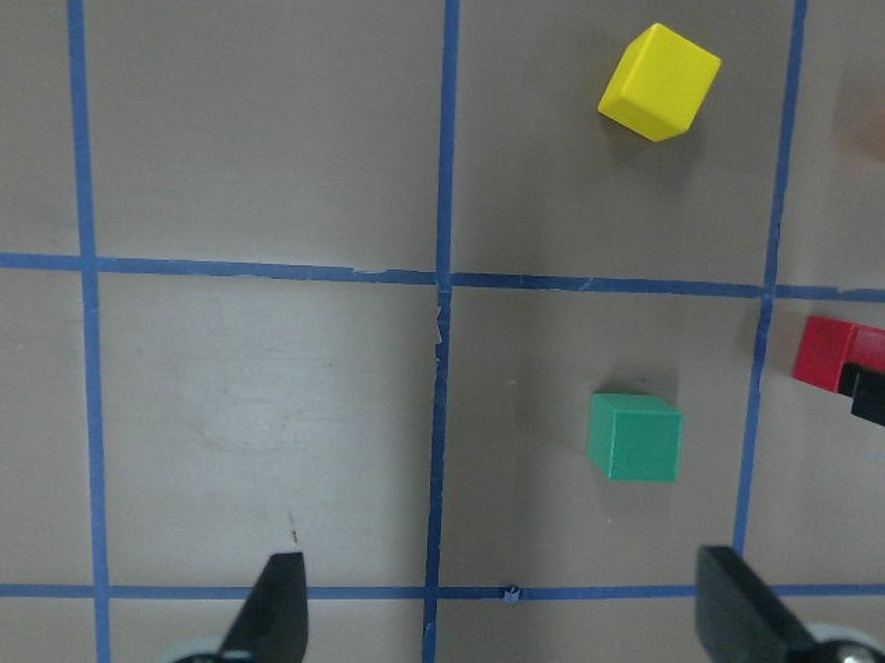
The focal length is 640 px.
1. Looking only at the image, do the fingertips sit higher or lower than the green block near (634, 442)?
In the image, the fingertips appear lower than the green block near (634, 442).
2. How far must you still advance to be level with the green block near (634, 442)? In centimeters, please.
The green block near (634, 442) is 26.8 cm ahead.
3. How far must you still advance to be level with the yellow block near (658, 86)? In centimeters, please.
The yellow block near (658, 86) is 26.0 cm ahead.
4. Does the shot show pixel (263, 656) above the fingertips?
No.
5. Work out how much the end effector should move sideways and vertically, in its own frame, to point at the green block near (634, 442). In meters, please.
It's 0.111 m to the right and 0.046 m down.
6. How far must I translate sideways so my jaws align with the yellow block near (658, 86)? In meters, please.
Best guess: 0.117 m to the right.
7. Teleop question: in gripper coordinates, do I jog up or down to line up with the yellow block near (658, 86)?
It's up.
